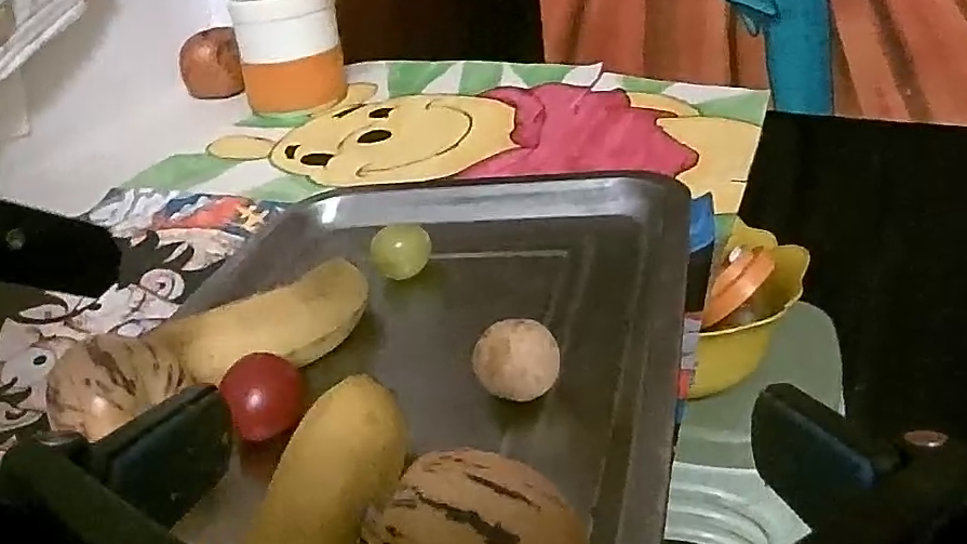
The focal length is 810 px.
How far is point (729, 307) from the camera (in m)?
0.63
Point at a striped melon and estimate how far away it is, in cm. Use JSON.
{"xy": [472, 531], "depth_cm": 15.0}
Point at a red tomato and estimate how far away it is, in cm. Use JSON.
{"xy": [263, 389], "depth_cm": 25.6}
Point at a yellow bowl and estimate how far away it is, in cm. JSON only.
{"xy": [730, 350], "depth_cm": 63.0}
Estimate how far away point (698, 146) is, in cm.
47.4
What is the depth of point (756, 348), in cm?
64.0
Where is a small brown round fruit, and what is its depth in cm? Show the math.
Pixel: (514, 360)
Edge pixels: (472, 360), (560, 360)
Span in pixels = 560 - 472 = 88 px
Actual span ≈ 2.8 cm
Depth = focal length * actual span / span in pixels = 810 * 2.8 / 88 = 25.8 cm
